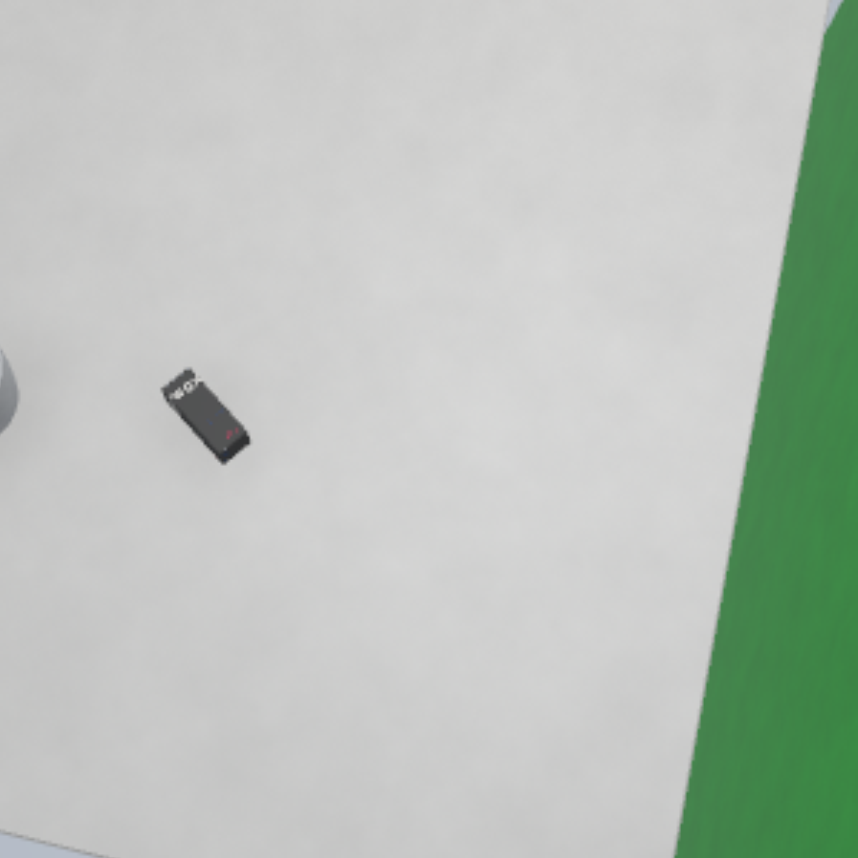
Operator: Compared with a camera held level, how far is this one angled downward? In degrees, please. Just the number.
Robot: 72
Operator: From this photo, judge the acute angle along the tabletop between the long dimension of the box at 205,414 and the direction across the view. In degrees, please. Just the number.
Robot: 48
